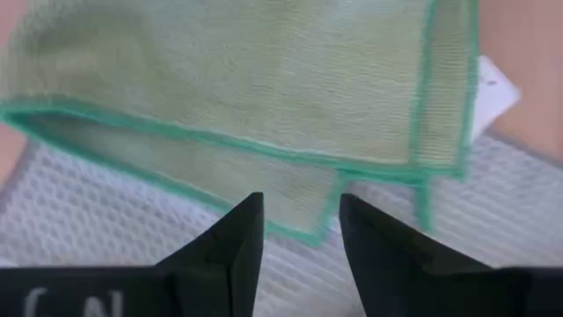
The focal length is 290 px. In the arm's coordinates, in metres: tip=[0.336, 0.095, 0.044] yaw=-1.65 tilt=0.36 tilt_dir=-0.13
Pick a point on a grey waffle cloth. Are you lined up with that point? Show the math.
Grey waffle cloth: pixel (86, 217)
Spot straight below the gripper: (299, 192)
Error right in the image ~ -0.116 m
Error up in the image ~ -0.013 m
Image right, in the arm's axes = (cos(yaw), sin(yaw)) = (cos(-1.65), sin(-1.65)) = (-0.079, -0.997)
Image up, in the arm's axes = (-sin(yaw), cos(yaw)) = (0.997, -0.079)
Move = error right * image right + error up * image up = -0.116 * (-0.079, -0.997) + (-0.013) * (0.997, -0.079) = (-0.004, 0.117) m
New position = tip + move = (0.336, 0.095) + (-0.004, 0.117) = (0.332, 0.212) m
Distance to move = sqrt((-0.004)**2 + 0.117**2) = 0.117 m
Lined up (within 0.02 m)? 0.117 >= 0.02, so no
